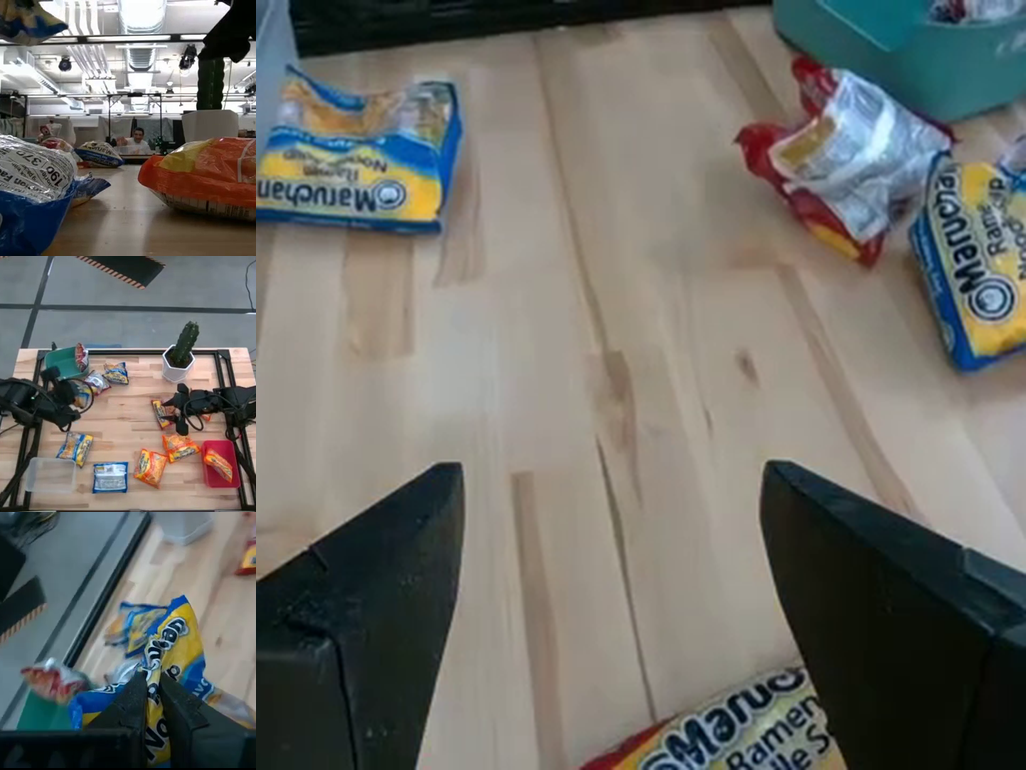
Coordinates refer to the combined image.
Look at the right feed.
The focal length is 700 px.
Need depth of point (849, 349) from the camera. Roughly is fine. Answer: About 38 cm
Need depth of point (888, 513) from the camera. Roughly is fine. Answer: About 9 cm
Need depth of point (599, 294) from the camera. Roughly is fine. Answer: About 39 cm
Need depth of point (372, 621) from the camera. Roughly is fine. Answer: About 7 cm
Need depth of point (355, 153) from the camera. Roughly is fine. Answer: About 40 cm
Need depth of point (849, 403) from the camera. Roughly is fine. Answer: About 36 cm
